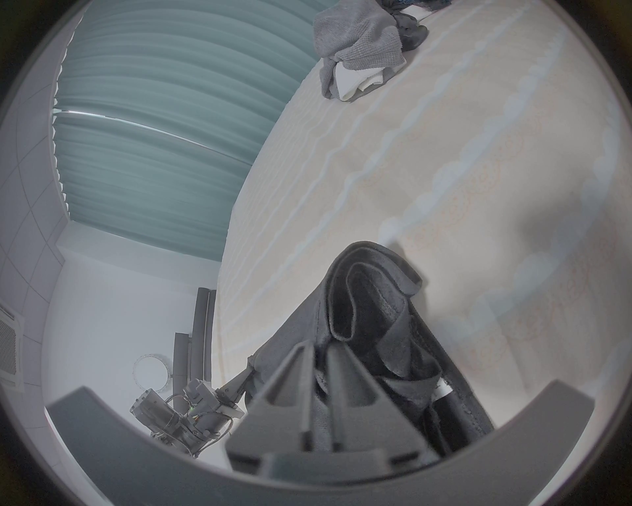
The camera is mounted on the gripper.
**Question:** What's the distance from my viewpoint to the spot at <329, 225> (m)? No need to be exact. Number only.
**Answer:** 0.19

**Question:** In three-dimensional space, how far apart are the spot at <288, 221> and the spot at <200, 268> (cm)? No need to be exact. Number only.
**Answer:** 253

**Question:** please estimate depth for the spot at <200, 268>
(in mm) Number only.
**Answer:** 2199

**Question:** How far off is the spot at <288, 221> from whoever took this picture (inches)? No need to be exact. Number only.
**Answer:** 11

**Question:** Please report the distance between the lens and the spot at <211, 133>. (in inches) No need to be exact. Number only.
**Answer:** 42

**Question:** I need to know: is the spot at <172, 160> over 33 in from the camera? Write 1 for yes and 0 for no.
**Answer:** 1

